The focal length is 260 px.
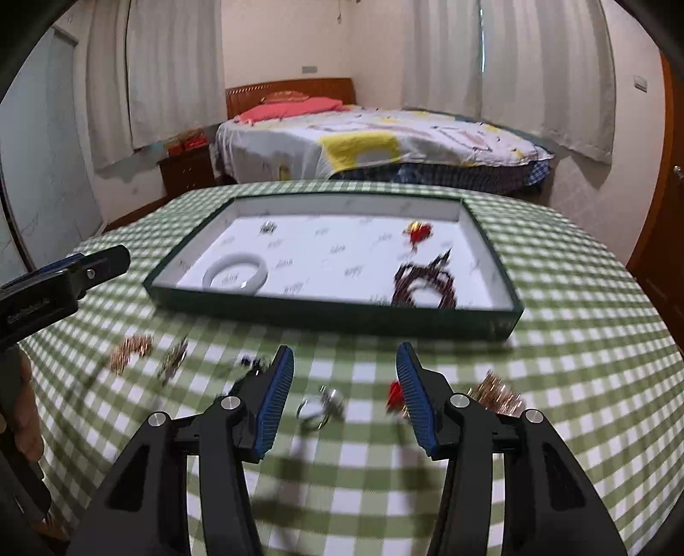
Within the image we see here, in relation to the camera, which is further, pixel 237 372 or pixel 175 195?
pixel 175 195

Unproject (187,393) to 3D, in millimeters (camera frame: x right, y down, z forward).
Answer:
(-114, 77, 152)

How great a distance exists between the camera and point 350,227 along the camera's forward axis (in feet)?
1.05

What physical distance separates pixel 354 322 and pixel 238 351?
0.297 ft

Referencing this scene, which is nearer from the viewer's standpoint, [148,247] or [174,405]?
[174,405]

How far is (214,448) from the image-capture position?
5.4 cm

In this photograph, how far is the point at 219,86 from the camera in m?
1.59

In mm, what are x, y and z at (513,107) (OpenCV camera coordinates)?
(1006, -1072, 1053)

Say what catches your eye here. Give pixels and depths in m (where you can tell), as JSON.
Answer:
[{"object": "green tray", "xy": [334, 319], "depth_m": 0.182}, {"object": "silver ring", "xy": [323, 406]}, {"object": "dark bead bracelet", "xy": [426, 287]}, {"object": "gold pearl brooch", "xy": [496, 394], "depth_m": 0.129}, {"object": "white bangle", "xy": [236, 273]}, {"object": "red-and-gold charm", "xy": [417, 233], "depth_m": 0.288}]

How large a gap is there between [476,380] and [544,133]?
63.10 inches

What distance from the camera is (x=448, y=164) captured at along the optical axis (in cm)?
71.7

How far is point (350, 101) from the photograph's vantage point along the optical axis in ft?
7.75

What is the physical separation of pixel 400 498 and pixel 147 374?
8.04 inches

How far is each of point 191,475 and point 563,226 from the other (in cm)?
60.0

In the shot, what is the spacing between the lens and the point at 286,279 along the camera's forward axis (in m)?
0.25

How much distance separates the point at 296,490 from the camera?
0.354ft

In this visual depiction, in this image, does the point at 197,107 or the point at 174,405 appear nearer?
the point at 174,405

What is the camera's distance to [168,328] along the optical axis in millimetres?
200
